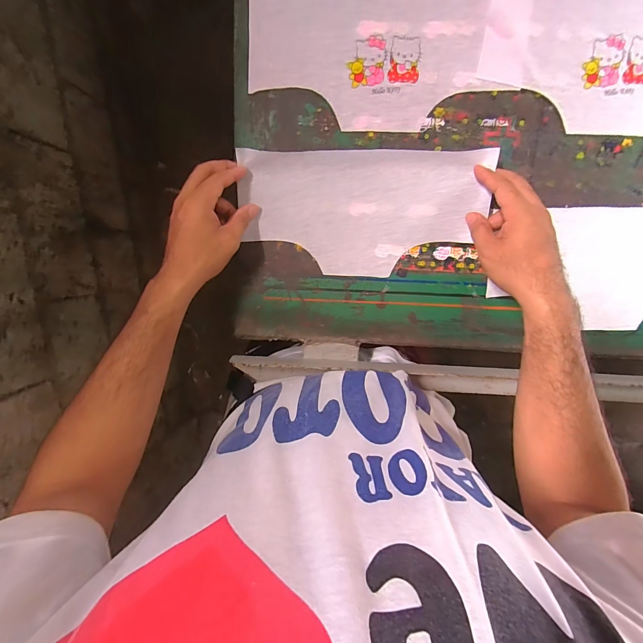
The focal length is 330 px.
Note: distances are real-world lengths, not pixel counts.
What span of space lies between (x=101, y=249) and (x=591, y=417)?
127.9cm

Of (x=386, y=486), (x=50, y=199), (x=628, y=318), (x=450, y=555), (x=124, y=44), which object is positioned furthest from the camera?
(x=124, y=44)

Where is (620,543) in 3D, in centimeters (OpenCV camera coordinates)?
(23.0, 17.1, 25.3)

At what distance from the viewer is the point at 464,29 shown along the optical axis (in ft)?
1.263

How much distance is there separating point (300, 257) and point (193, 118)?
142.4 centimetres

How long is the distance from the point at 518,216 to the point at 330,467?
312 millimetres

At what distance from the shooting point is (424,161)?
39.9 cm

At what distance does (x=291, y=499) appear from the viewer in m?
0.235

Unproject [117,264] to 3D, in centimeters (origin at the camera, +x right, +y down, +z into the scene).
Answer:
(-70.1, -19.4, 113.0)

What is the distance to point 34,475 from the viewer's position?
0.990 feet

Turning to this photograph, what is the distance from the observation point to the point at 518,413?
1.236ft

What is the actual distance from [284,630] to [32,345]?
94.4 cm

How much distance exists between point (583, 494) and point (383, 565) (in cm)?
25.3

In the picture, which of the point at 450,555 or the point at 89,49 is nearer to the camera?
the point at 450,555

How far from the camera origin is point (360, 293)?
0.441 metres

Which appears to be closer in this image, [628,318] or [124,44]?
[628,318]

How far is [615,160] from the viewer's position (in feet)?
1.323

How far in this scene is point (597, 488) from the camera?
0.309 m

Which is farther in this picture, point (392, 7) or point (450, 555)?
point (392, 7)

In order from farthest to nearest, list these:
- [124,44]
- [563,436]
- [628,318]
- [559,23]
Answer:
[124,44]
[628,318]
[559,23]
[563,436]

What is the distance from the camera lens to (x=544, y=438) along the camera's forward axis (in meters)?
0.342

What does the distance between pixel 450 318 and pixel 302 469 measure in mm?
284

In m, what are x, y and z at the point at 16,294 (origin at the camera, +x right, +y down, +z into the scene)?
(-0.715, -0.062, 0.773)
